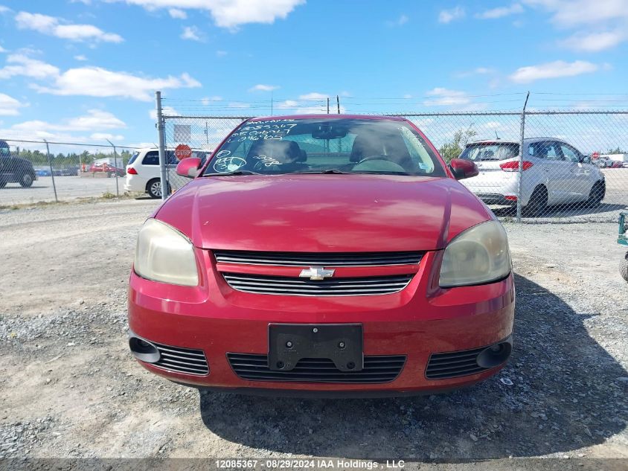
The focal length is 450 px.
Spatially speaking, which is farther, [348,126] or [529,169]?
[529,169]

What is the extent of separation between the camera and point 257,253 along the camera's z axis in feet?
5.70

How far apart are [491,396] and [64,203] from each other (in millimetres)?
12727

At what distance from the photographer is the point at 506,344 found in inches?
73.3

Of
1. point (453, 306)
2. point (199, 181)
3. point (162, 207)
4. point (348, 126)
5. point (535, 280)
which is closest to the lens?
point (453, 306)

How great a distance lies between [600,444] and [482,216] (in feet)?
3.50

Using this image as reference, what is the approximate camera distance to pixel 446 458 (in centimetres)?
180

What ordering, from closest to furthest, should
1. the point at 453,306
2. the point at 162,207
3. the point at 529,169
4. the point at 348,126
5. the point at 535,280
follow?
1. the point at 453,306
2. the point at 162,207
3. the point at 348,126
4. the point at 535,280
5. the point at 529,169

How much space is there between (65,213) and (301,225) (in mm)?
9994

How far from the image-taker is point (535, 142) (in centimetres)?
809

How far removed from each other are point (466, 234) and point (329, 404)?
1056 mm

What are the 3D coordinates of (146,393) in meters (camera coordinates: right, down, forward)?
(-0.86, 0.81, 2.32)

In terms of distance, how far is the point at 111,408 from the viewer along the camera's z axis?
2181 millimetres

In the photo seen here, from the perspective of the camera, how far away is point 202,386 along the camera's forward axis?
179 cm

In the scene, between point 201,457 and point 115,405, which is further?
point 115,405

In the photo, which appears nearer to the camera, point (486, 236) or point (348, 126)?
point (486, 236)

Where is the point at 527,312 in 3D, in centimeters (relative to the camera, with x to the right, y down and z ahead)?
(162, 58, 342)

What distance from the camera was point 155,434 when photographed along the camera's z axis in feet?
6.46

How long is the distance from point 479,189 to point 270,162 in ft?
20.0

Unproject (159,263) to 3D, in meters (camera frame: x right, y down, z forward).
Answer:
(-0.64, 0.12, 1.87)

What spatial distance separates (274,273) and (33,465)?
47.8 inches

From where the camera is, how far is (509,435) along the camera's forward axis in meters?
1.95

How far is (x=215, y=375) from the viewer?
1.76 meters
